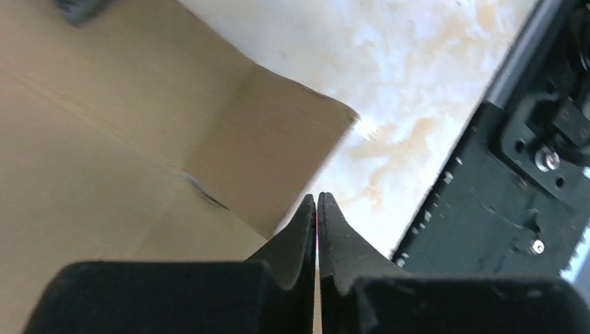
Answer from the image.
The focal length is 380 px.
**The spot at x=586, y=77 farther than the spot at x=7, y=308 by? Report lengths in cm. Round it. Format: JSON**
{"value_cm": 6}

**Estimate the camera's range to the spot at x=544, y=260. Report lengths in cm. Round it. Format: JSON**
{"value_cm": 23}

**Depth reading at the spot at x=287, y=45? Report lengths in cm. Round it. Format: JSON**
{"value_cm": 17}

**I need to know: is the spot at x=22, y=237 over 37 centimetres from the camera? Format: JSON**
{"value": false}

